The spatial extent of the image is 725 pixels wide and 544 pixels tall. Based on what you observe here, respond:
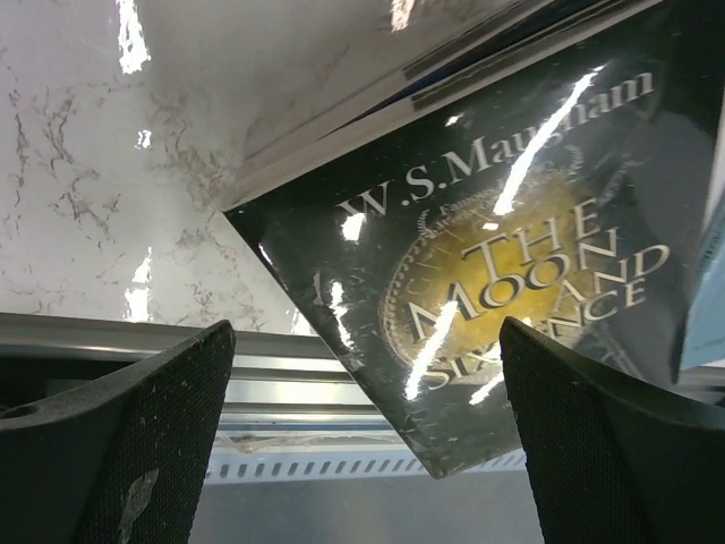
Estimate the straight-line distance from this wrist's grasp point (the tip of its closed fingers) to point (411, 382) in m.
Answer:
0.056

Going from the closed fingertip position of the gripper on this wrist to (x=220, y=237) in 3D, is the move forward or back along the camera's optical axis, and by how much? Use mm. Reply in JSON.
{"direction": "forward", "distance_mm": 24}

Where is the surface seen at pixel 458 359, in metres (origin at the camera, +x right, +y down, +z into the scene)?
(0.038, 0.037, 0.189)

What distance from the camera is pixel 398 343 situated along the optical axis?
0.174 meters

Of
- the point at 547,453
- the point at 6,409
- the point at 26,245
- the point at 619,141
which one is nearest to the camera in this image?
the point at 547,453

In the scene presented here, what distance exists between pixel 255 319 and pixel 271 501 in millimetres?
186

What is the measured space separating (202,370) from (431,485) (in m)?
0.290

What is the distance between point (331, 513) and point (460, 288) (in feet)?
0.906

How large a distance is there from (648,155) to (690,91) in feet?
0.067

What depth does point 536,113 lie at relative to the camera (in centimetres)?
12.4

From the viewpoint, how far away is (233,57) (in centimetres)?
13.3

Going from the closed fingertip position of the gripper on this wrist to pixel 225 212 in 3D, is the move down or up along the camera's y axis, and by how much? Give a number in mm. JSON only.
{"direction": "up", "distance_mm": 36}

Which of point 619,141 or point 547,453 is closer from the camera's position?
point 547,453

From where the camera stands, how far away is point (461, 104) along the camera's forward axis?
118 mm

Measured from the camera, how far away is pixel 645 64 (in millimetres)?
121

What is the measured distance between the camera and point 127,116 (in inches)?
5.43

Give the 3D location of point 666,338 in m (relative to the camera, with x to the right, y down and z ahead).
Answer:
(0.145, 0.032, 0.214)

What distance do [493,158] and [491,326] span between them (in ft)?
0.246

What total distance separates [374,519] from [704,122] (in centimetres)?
36.7

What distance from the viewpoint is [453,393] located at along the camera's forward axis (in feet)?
0.670

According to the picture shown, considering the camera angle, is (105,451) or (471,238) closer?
(105,451)

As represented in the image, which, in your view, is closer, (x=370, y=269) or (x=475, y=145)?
(x=475, y=145)

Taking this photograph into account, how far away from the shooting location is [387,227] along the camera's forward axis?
5.43 inches

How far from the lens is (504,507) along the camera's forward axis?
42.0 centimetres

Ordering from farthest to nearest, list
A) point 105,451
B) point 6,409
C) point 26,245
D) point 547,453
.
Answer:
1. point 6,409
2. point 26,245
3. point 547,453
4. point 105,451

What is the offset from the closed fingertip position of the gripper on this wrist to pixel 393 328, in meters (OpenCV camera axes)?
(0.011, 0.002, 0.019)

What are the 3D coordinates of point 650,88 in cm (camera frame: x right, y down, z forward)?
(8.1, -5.3, 12.6)
